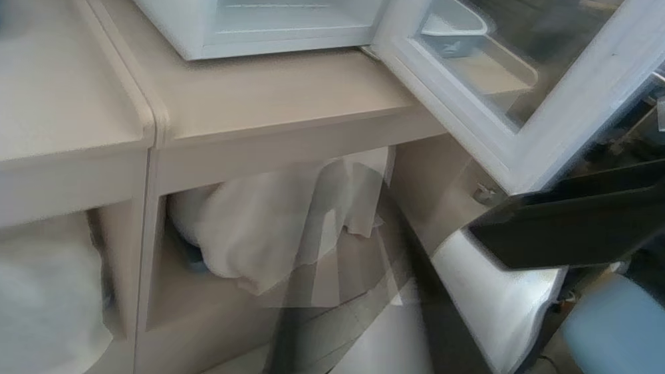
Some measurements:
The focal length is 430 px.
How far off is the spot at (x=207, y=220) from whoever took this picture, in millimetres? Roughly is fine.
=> 809 mm
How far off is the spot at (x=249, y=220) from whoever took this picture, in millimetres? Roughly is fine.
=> 872 mm
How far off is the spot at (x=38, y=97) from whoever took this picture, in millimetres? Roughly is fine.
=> 443 mm
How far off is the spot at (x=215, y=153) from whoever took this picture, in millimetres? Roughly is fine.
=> 533 mm
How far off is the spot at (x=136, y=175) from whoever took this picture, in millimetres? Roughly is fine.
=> 491 mm
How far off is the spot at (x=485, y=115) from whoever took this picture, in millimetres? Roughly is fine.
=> 610 mm
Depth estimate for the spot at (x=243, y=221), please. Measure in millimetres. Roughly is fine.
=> 861 mm
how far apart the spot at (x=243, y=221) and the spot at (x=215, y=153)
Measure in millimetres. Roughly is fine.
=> 348 mm
